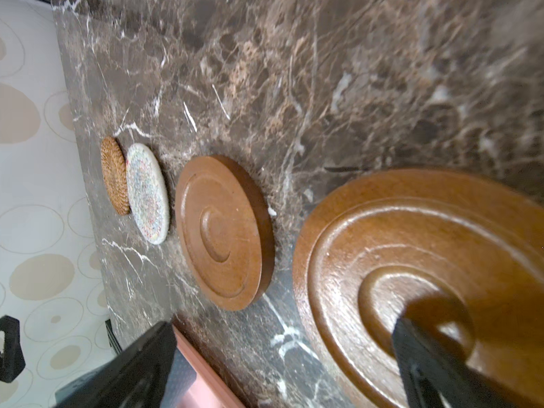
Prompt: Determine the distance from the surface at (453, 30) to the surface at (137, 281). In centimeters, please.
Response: About 44.0 cm apart.

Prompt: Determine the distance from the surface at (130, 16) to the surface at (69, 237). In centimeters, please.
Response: About 56.1 cm apart.

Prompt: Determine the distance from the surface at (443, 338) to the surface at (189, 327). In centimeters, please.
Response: About 25.2 cm apart.

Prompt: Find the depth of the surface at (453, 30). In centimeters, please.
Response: Around 6.9 cm.

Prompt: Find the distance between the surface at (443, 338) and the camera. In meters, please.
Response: Roughly 0.080 m.

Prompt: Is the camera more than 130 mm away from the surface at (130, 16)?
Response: Yes

